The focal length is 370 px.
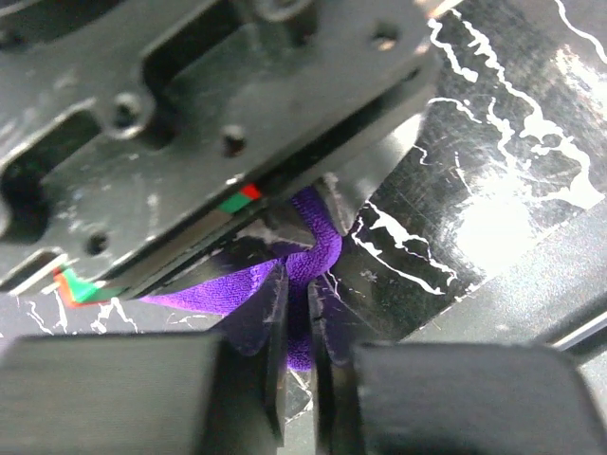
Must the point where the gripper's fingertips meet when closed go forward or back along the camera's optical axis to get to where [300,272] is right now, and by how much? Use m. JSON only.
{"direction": "back", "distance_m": 0.021}

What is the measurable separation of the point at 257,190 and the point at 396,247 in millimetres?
113

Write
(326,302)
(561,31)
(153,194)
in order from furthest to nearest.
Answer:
(561,31) → (326,302) → (153,194)

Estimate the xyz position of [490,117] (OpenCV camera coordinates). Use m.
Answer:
(0.071, -0.044, 0.140)

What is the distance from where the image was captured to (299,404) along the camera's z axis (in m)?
0.174

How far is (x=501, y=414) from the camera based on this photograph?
30mm

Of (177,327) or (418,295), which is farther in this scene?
(177,327)

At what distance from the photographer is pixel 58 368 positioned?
0.033m

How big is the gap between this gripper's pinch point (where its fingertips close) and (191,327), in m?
0.075

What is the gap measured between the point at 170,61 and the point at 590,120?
149 mm

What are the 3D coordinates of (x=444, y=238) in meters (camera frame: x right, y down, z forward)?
(0.056, 0.003, 0.149)

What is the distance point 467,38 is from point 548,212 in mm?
73

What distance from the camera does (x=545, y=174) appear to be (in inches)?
5.37

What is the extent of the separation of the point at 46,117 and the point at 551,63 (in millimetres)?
158

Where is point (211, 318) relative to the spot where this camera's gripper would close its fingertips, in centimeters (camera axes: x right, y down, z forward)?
(-4.5, 2.4, 3.5)

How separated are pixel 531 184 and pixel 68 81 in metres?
0.148

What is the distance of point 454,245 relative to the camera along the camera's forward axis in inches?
5.82

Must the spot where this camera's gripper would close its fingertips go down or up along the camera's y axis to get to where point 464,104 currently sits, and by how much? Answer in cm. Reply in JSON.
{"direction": "up", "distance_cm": 6.8}

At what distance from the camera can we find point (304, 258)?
0.419 ft

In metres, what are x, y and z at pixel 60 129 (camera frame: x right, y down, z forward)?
(-0.027, -0.011, 0.041)

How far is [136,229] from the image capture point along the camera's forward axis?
1.74 inches

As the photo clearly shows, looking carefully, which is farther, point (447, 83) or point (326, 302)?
point (447, 83)

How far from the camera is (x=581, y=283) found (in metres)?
0.140

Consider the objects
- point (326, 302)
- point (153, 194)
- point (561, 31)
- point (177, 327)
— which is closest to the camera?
point (153, 194)

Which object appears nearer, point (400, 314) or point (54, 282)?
point (54, 282)

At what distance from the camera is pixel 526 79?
136mm

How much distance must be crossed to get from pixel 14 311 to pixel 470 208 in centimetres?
26.5
